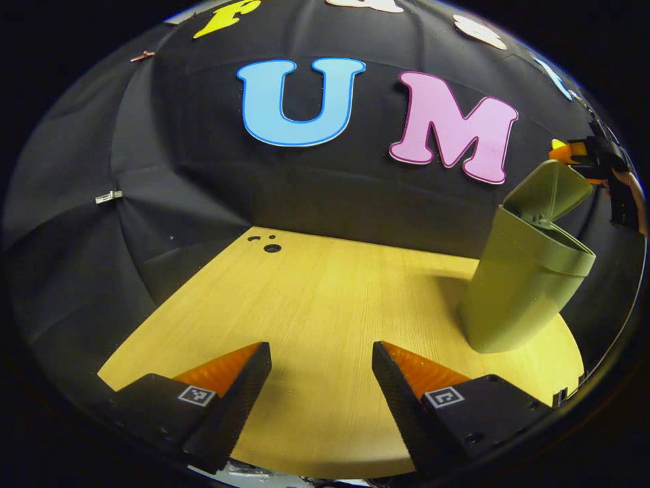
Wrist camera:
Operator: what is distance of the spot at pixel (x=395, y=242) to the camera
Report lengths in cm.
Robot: 66.9 centimetres
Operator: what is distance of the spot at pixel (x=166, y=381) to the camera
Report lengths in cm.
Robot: 6.4 centimetres
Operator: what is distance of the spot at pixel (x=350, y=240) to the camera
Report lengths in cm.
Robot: 75.2 centimetres
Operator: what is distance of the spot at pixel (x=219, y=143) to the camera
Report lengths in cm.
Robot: 51.9 centimetres
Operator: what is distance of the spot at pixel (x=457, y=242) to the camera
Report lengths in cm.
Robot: 59.8 centimetres
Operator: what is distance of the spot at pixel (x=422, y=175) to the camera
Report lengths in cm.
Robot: 51.2 centimetres
